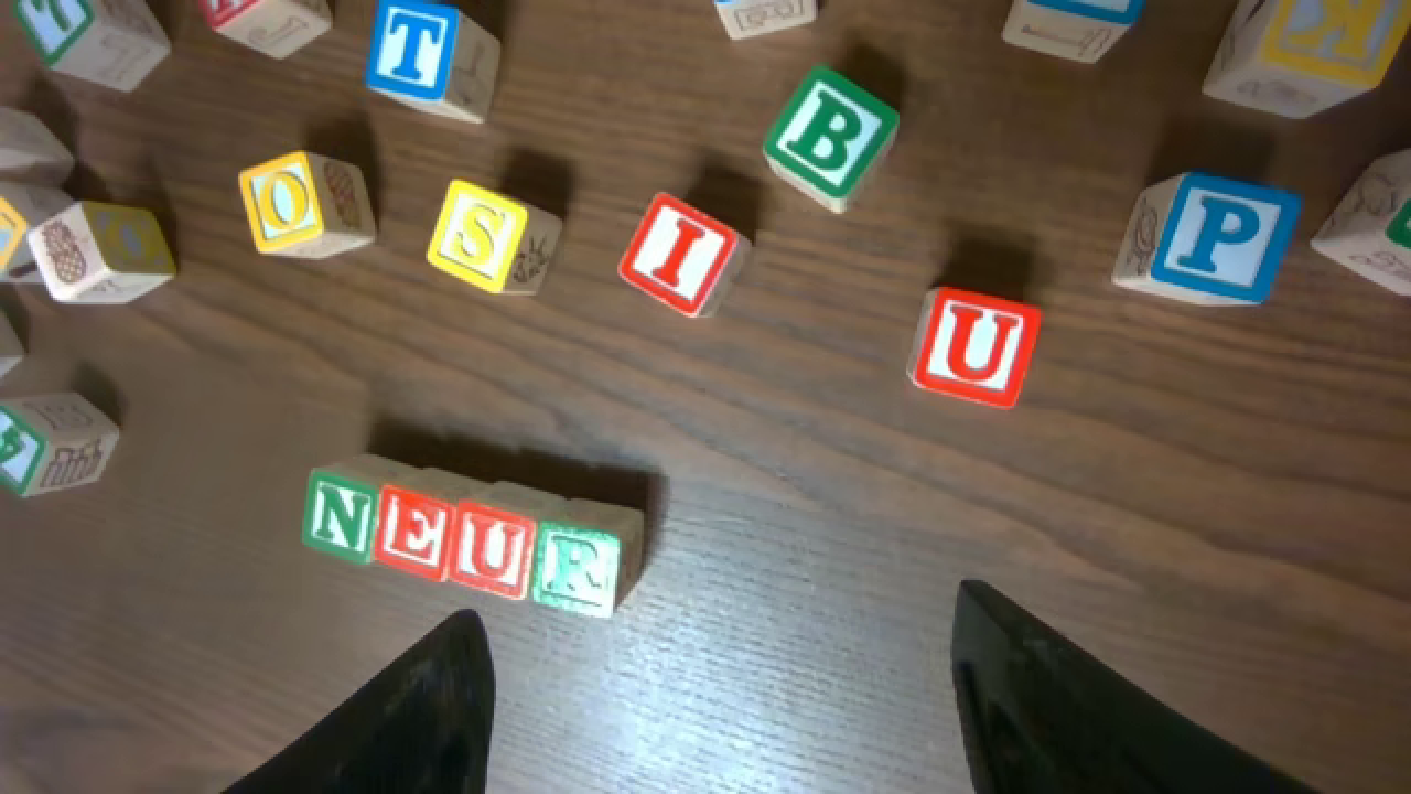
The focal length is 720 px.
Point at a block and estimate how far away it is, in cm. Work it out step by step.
Position in the image: (830, 140)
Edges: (799, 187), (861, 91)
Size in the image = √((861 - 799)² + (187 - 91)²) = 114 px
Real size ≈ 3.2 cm
Distance = focal length × real size / size in the image = 720 × 3.2 / 114 = 20.2 cm
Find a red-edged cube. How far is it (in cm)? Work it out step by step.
Position in the image: (977, 331)
Edges: (919, 332), (1030, 360)
Size in the image = √((1030 - 919)² + (360 - 332)²) = 114 px
Real size ≈ 3.2 cm
Distance = focal length × real size / size in the image = 720 × 3.2 / 114 = 20.2 cm
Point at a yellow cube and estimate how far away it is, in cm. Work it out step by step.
Position in the image: (497, 234)
Edges: (439, 222), (546, 261)
Size in the image = √((546 - 439)² + (261 - 222)²) = 114 px
Real size ≈ 3.8 cm
Distance = focal length × real size / size in the image = 720 × 3.8 / 114 = 24.0 cm
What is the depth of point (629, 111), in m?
0.251
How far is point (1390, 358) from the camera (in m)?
0.211
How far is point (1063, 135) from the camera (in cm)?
22.3
